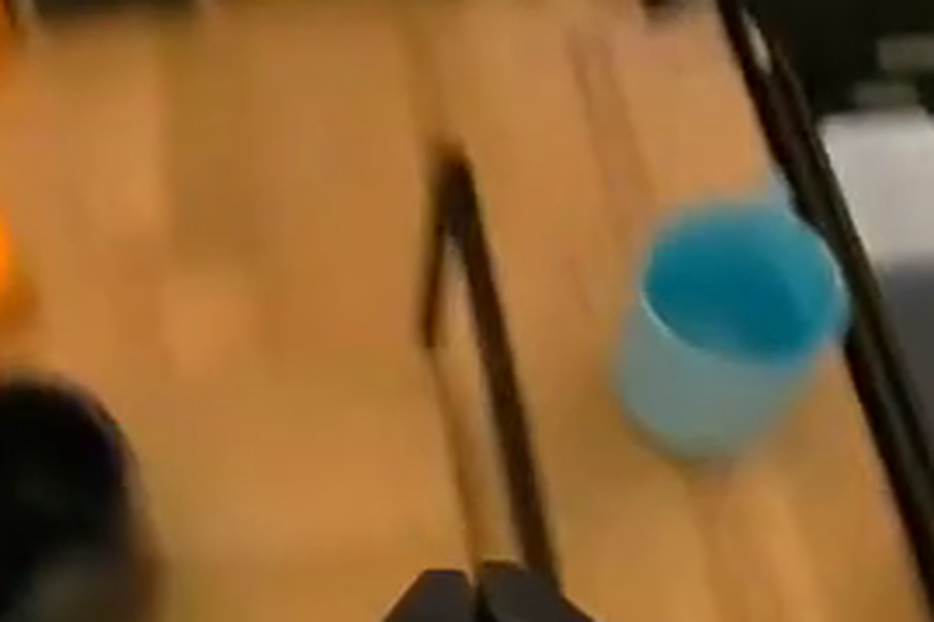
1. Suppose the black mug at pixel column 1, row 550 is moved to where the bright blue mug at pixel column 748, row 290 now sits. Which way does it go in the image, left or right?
right
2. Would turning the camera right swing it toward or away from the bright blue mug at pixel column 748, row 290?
toward
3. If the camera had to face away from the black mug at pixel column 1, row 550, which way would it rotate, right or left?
right
